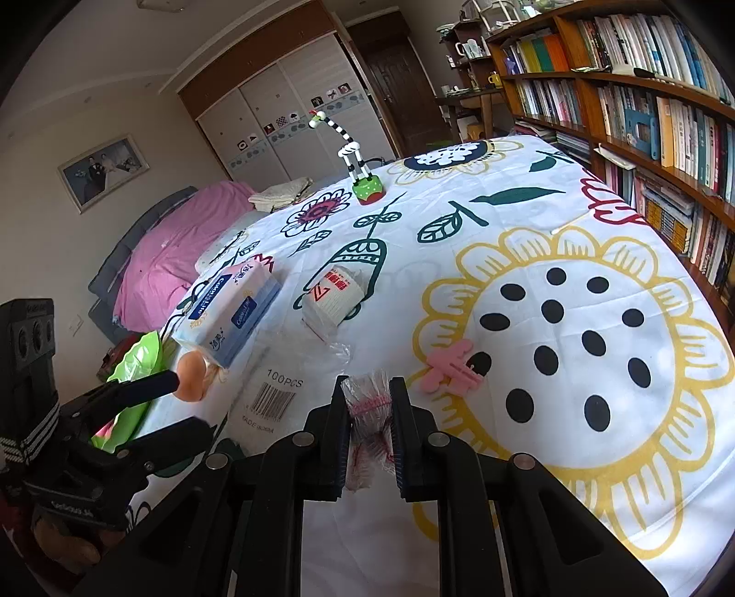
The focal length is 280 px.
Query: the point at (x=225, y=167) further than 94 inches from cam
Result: Yes.
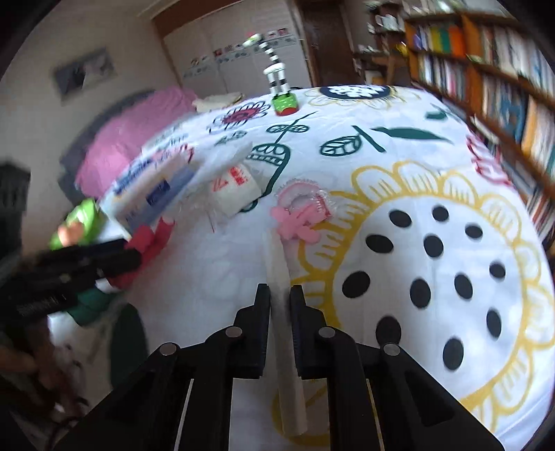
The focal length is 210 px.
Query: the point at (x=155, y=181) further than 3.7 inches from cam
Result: Yes.
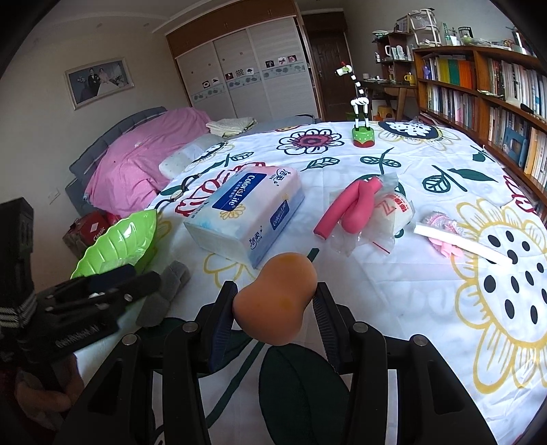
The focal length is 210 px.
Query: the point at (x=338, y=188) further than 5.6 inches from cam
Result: Yes.
